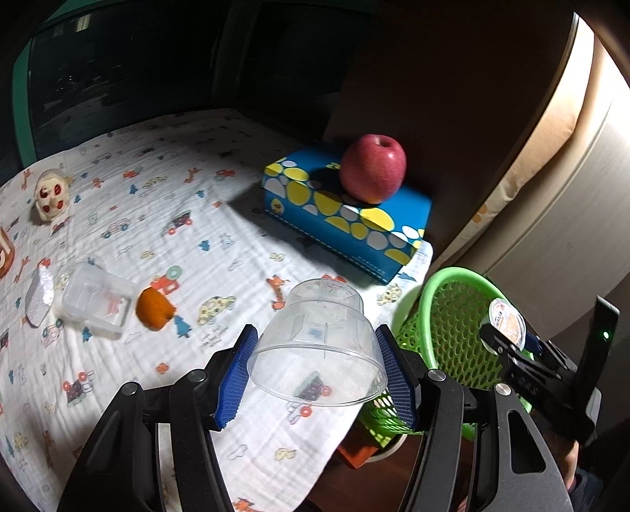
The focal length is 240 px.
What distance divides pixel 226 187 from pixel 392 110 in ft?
1.005

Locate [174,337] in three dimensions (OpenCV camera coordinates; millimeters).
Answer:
(-147, 73, 218)

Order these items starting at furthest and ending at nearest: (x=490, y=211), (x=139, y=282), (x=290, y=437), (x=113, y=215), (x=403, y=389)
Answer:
(x=490, y=211) > (x=113, y=215) > (x=139, y=282) > (x=290, y=437) > (x=403, y=389)

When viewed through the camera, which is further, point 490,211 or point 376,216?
point 490,211

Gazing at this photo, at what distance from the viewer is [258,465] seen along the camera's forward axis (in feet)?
0.527

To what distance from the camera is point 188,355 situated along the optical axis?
0.212 metres

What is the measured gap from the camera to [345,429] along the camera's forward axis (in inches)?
7.84

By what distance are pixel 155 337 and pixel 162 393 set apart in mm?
190

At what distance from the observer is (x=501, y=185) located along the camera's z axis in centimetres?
48.3

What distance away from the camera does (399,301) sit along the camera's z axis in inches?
12.17

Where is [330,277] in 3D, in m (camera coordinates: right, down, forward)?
(0.022, 0.012, 0.317)

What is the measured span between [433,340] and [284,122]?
0.661 meters

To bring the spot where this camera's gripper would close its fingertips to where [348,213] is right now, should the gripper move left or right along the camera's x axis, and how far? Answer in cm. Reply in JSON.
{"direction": "right", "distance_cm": 4.0}

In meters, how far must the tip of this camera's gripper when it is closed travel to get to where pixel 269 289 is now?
0.163

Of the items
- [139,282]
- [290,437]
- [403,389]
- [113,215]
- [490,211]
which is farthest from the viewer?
[490,211]

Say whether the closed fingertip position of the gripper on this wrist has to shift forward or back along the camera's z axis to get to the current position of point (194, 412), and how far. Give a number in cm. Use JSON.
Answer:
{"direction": "back", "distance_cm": 7.7}

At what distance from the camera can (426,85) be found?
260 millimetres

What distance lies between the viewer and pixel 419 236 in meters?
0.277

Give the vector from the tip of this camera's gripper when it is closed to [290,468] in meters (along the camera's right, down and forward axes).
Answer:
(-0.022, 0.147, 0.034)

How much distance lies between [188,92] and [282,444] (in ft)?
2.694

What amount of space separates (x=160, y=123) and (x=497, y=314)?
2.602ft

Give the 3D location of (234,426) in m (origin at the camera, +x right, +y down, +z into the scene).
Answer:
(-0.073, 0.146, 0.180)

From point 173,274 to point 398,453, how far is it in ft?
3.047

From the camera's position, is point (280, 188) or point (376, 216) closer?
point (376, 216)

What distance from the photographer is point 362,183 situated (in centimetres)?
26.0

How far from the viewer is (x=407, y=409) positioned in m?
0.066

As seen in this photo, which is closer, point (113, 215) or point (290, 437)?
point (290, 437)
